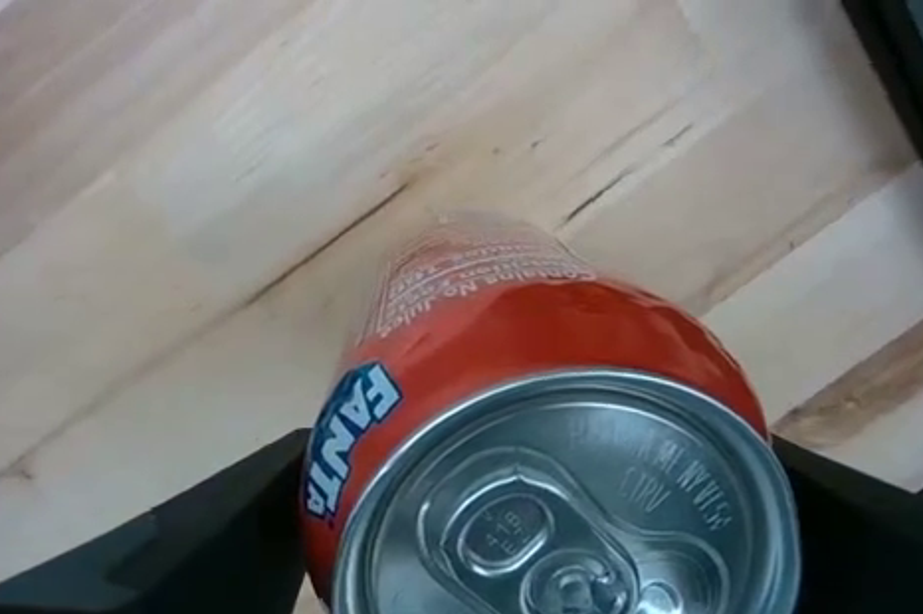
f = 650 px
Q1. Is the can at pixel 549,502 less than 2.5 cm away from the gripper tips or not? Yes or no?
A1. no

